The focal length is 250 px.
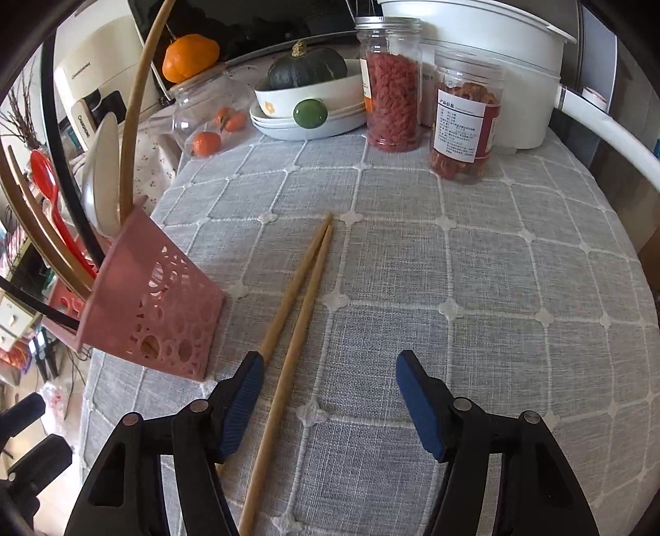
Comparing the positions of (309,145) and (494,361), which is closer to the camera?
(494,361)

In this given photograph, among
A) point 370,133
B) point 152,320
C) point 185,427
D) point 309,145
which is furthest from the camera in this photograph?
point 309,145

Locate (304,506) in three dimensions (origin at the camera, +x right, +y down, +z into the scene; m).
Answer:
(-0.015, 0.116, 0.099)

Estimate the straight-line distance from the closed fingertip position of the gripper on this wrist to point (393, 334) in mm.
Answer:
38

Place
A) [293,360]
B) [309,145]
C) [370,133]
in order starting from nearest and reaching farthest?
[293,360]
[370,133]
[309,145]

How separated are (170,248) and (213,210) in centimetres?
12.8

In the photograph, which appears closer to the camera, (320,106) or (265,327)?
(265,327)

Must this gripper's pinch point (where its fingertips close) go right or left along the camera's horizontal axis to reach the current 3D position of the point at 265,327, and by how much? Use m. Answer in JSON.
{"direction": "left", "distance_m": 0.043}

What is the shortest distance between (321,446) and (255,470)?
1.57 inches

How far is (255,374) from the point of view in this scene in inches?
4.09

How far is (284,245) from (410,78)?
0.610 feet

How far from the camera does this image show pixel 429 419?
0.072 m

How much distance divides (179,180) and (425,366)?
0.356 metres

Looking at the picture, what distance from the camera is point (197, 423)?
0.065 m

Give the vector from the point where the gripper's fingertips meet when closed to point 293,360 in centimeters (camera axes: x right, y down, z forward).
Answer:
(-2.3, 0.3, 1.0)

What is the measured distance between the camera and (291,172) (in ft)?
0.761

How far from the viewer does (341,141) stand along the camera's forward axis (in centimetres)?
24.9

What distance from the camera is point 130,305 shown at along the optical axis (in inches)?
3.49

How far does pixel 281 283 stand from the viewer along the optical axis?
6.68 inches

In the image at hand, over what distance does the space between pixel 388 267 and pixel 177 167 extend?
0.428m

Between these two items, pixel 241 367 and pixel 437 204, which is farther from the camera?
pixel 437 204

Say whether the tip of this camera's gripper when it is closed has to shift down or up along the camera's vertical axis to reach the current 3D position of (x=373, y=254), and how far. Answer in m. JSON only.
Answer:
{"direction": "up", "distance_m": 0.061}

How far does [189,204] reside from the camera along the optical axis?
24.2 centimetres

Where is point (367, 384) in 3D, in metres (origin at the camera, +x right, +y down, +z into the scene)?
(0.019, 0.051, 0.130)

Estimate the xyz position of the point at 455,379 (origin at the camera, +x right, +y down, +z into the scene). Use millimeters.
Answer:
(68, 49, 122)

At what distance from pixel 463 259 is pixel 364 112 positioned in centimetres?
19.5

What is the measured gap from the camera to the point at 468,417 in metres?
0.066
